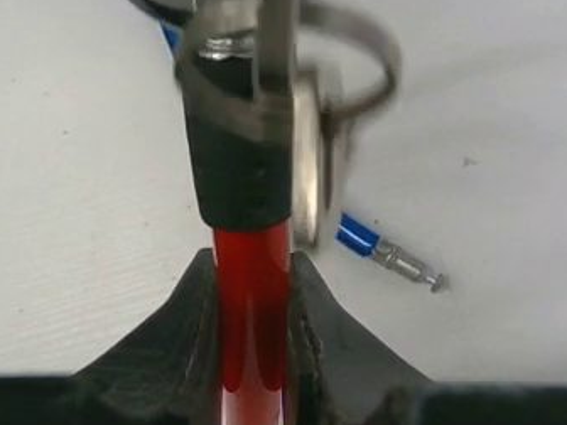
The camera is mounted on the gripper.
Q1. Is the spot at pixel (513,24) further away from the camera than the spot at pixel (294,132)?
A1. yes

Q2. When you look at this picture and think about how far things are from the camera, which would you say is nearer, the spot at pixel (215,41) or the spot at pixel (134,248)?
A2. Between the spot at pixel (215,41) and the spot at pixel (134,248), the one closer to the camera is the spot at pixel (215,41).

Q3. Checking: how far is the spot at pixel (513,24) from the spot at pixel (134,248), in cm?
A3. The estimated distance from the spot at pixel (134,248) to the spot at pixel (513,24) is 22.3 centimetres.

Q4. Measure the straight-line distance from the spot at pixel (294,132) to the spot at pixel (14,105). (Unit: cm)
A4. A straight line from the spot at pixel (294,132) to the spot at pixel (14,105) would be 30.4 centimetres long.

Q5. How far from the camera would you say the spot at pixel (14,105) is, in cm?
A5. From the viewpoint of this photo, the spot at pixel (14,105) is 35.6 centimetres away.

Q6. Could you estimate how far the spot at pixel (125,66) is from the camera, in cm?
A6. The camera's distance to the spot at pixel (125,66) comes out to 35.6 centimetres.

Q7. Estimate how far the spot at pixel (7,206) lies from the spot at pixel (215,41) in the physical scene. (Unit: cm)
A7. In the real scene, the spot at pixel (215,41) and the spot at pixel (7,206) are separated by 28.0 centimetres, point to point.

